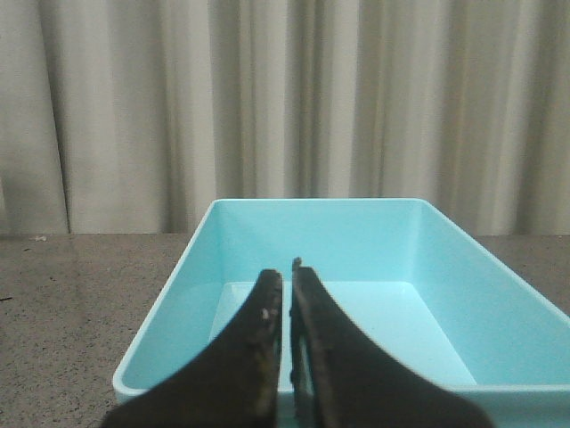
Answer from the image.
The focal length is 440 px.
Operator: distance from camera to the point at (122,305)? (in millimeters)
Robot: It's about 471 millimeters away.
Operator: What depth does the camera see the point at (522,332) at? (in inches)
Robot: Estimated at 11.3 inches.
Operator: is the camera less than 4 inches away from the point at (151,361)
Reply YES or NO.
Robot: NO
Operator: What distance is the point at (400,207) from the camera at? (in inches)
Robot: Roughly 19.2 inches from the viewpoint.
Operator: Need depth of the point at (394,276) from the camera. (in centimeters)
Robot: I'd estimate 50.7 centimeters.
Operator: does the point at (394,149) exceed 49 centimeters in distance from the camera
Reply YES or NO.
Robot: YES
